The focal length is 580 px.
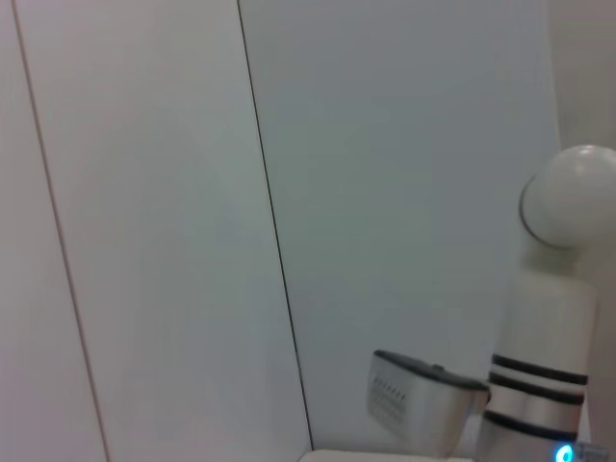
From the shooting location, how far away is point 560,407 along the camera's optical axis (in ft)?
1.256

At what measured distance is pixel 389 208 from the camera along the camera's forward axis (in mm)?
765

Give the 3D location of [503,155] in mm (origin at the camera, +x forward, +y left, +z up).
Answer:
(710, -243, 94)

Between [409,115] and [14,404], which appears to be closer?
[14,404]

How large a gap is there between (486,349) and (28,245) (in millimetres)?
559

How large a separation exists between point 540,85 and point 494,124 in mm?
65

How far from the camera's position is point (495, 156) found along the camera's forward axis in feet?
2.342

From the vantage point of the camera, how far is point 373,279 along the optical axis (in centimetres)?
78.8

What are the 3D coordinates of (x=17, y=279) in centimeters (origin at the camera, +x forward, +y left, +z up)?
(44.5, 21.3, -3.5)

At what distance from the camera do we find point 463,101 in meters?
0.715

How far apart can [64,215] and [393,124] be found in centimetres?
42.3

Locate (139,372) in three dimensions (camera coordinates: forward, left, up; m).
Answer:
(0.551, 0.152, -0.131)

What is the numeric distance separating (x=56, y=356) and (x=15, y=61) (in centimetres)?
23.5

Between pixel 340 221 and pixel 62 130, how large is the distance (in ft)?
1.290

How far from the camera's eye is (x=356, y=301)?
2.631ft

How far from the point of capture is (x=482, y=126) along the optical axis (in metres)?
0.713

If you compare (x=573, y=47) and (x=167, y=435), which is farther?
(x=573, y=47)

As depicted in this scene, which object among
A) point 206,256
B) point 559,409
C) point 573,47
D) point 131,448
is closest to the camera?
point 559,409

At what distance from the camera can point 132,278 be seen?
1.820ft

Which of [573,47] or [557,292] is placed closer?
[557,292]

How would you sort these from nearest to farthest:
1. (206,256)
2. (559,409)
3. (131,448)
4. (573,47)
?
(559,409), (131,448), (206,256), (573,47)

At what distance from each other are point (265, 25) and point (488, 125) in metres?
0.318

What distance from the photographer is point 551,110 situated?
2.253 feet
